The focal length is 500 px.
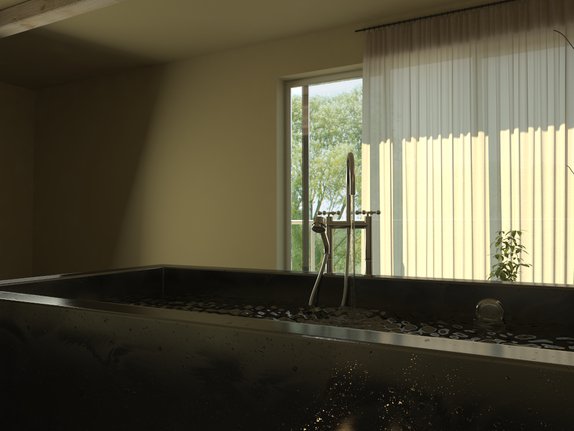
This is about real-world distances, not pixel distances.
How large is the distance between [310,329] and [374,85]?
3503 mm

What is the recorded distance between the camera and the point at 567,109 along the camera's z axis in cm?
345

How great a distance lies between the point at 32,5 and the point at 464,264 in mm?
3807

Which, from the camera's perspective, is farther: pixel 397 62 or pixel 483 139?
pixel 397 62

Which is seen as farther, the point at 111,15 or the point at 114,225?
the point at 114,225

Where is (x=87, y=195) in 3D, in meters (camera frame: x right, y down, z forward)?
(-2.35, -0.14, 5.84)

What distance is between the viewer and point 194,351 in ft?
3.28

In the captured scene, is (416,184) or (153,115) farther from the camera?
(153,115)

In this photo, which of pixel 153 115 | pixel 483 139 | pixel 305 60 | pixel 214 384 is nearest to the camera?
pixel 214 384

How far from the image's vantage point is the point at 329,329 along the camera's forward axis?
932mm

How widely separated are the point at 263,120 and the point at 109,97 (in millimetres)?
2126

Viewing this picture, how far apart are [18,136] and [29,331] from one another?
18.8 feet

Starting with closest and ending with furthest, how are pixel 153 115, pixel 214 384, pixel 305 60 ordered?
pixel 214 384 → pixel 305 60 → pixel 153 115

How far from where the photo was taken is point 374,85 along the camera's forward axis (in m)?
4.14

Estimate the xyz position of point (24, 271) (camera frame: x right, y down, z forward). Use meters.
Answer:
(-3.27, 0.80, 6.21)

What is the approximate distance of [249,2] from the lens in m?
3.85

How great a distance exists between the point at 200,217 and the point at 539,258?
3.06m

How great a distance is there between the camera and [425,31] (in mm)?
3946

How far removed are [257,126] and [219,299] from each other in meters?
2.91

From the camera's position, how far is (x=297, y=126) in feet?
15.5

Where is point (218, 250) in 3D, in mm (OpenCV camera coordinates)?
(-678, 415, 4905)

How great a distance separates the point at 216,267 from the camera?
2261 millimetres

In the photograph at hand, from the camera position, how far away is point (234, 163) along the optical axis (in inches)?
191
